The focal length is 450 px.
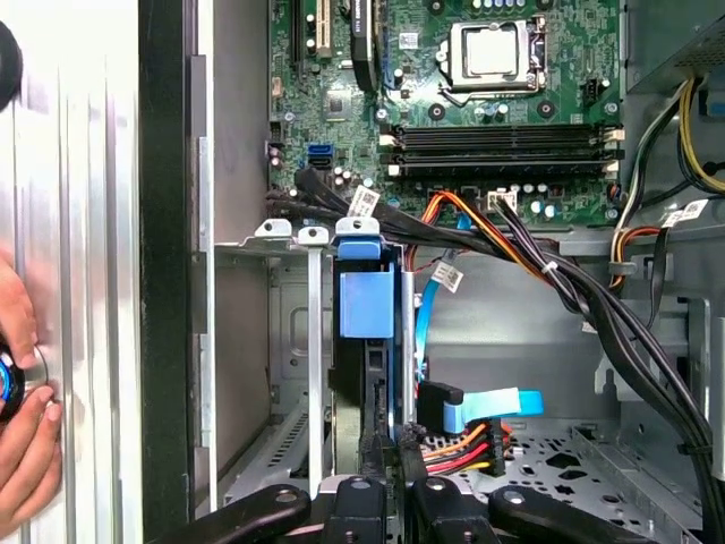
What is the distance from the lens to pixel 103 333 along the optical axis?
1.170 feet

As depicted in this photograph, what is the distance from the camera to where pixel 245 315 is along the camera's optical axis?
0.917 feet

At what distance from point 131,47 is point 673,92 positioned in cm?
40.2

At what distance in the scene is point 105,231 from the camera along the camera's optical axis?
35.4 centimetres

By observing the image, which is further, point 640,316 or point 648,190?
point 648,190

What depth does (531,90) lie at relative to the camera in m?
0.307

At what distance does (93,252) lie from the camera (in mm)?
355

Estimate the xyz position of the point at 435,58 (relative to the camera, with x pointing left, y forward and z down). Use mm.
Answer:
(-51, 314, -154)

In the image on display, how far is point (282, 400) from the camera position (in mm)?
337

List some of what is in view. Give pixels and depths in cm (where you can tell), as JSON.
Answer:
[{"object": "blue flat cable", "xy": [486, 402]}, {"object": "disk", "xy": [364, 305], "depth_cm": 17.9}]

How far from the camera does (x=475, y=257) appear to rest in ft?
1.079

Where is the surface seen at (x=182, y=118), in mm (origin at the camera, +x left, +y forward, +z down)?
(67, 167, -59)

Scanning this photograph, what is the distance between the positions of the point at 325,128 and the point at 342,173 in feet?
0.118

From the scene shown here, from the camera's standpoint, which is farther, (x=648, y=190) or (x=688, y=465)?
(x=648, y=190)

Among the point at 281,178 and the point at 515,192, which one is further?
the point at 281,178

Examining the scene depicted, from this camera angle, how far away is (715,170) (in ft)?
1.009

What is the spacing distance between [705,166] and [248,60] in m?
0.317

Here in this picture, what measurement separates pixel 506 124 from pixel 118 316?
329 millimetres
